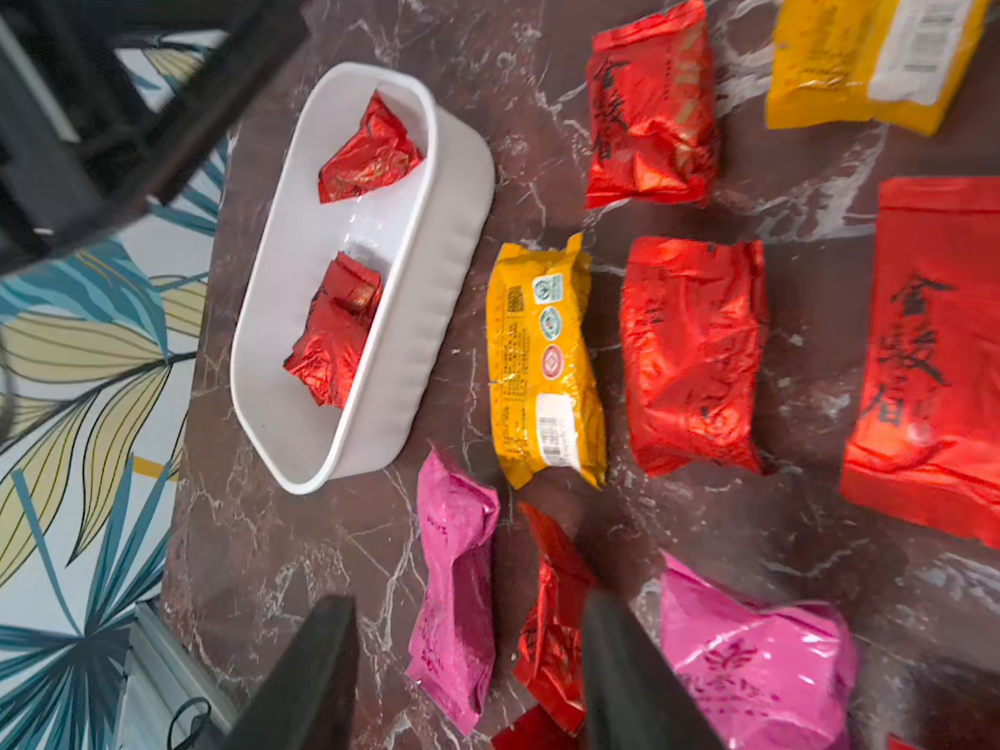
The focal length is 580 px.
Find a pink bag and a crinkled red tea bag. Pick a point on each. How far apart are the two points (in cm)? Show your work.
Pink bag: at (453, 639), depth ≈ 27.9 cm
Crinkled red tea bag: at (653, 57), depth ≈ 25.8 cm
Difference across the image ≈ 26.9 cm
Depth difference = 27.9 − 25.8 = 2.1 cm
Total distance = √(difference across the image² + depth difference²) = √(26.9² + 2.1²) = 27.0 cm
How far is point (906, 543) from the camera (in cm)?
19.6
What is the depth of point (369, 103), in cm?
39.9
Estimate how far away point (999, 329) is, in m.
0.178
